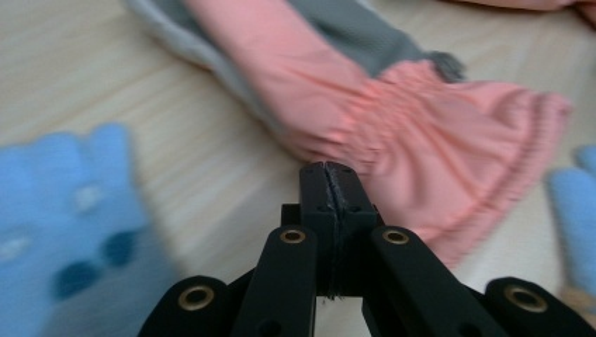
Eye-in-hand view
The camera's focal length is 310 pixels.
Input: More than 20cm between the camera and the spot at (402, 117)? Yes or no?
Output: No.
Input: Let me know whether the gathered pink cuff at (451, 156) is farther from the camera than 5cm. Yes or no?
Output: Yes.
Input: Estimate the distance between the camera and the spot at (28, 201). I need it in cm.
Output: 13cm.
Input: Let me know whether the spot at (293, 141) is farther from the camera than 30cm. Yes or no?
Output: No.
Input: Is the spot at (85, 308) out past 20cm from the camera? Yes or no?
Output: No.
